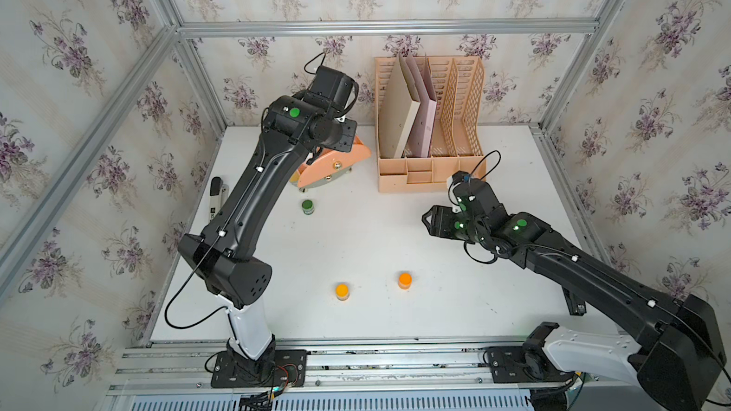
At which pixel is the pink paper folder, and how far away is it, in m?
(419, 144), 1.020 m
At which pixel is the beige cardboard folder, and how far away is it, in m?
(393, 126), 1.050 m
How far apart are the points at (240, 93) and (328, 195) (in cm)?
48.6
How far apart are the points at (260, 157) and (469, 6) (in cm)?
77.3
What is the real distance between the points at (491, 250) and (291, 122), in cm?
39.4
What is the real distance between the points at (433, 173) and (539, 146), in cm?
44.9
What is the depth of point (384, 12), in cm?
96.8
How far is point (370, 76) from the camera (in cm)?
112.2
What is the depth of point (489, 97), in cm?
119.4
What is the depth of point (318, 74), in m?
0.553
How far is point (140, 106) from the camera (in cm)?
84.4
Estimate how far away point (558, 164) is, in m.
1.183
